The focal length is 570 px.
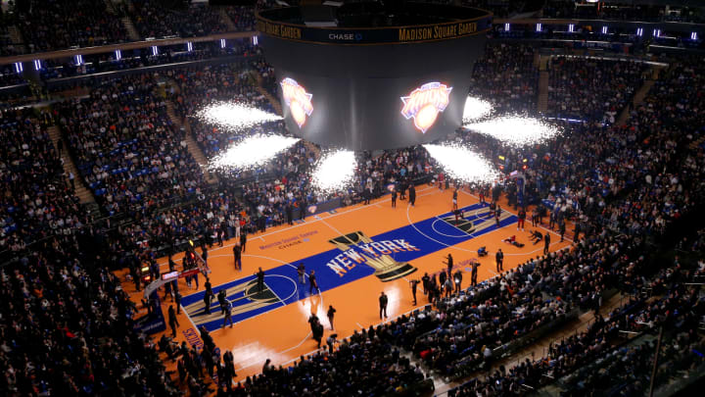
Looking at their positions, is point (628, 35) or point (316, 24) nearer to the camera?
point (316, 24)

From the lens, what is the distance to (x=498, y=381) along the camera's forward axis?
1552 centimetres

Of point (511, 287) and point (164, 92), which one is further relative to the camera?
point (164, 92)

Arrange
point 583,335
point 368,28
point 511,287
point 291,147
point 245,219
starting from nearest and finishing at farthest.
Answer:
point 368,28 → point 583,335 → point 511,287 → point 245,219 → point 291,147

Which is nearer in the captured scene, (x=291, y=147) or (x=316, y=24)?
(x=316, y=24)

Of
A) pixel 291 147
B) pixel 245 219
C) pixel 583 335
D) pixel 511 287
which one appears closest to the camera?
pixel 583 335

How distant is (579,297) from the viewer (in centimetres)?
1989

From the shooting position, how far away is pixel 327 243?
27.2 metres

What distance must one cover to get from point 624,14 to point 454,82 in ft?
91.4

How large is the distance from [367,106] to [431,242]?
1179 centimetres

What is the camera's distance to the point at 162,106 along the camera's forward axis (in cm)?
3441

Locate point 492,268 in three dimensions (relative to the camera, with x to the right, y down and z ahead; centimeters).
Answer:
(600, 299, 2436)

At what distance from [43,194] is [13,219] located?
6.59ft

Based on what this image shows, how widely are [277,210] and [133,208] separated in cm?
699

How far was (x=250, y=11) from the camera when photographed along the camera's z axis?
4244cm

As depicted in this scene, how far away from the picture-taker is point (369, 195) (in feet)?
102

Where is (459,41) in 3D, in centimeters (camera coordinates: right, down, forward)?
(298, -436, 1576)

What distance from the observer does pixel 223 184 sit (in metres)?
30.2

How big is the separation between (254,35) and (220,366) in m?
27.4

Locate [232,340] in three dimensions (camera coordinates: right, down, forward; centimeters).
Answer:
(-432, 511, 2039)

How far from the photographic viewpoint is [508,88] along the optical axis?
3931cm

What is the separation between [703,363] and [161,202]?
26.2m

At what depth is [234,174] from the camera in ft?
102
